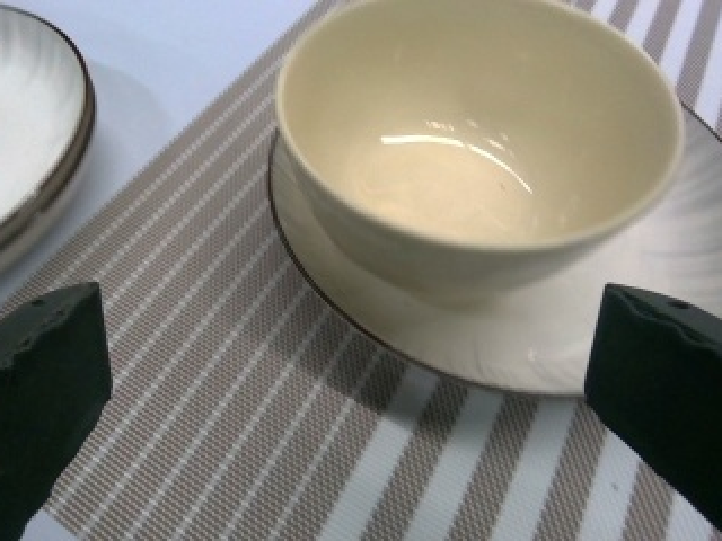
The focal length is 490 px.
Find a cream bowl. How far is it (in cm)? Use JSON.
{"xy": [479, 134], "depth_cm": 21.2}
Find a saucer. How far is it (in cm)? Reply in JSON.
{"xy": [705, 249], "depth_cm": 18.2}
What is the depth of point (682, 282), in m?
0.18
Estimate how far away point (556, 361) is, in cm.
16.8
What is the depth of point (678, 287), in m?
0.18
